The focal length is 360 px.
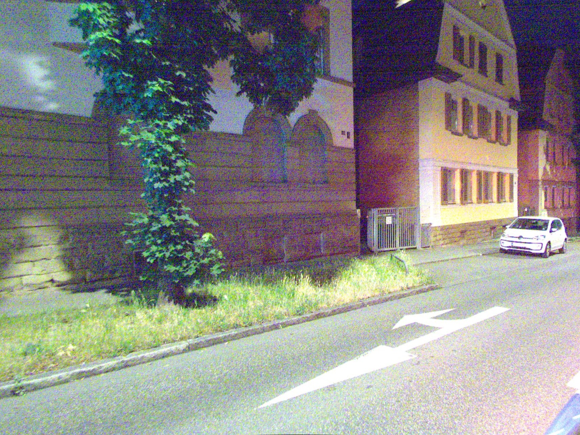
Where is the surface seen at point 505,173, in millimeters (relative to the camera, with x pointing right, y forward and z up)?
(11548, 18928, 2244)

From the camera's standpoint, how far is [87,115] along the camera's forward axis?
22.2ft

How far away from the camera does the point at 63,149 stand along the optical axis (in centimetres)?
648

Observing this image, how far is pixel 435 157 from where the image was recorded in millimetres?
14347

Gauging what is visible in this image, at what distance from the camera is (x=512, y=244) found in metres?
13.6

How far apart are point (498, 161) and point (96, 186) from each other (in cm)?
1855

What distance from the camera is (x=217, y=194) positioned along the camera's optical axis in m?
8.39

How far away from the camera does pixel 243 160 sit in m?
8.79

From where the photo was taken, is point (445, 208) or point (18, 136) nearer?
point (18, 136)

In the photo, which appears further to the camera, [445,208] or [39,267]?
[445,208]

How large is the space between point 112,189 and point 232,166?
2.68 m

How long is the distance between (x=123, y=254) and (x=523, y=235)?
1355 cm

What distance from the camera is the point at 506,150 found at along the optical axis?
18971 millimetres

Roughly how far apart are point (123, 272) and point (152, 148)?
3347mm

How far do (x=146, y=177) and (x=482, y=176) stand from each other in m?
16.8

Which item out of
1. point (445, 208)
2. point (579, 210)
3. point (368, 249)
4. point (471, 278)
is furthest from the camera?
point (579, 210)

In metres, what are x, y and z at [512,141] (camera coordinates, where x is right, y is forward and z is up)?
(12.13, 19.28, 3.99)

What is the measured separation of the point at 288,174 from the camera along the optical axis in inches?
383

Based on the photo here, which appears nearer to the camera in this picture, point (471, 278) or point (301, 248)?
point (471, 278)

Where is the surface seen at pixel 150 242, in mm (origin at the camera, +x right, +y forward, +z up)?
(-1836, 4819, -318)

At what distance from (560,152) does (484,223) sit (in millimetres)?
13309

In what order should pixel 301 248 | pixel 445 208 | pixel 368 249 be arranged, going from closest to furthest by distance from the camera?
1. pixel 301 248
2. pixel 368 249
3. pixel 445 208

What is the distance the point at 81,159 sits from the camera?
21.9 ft
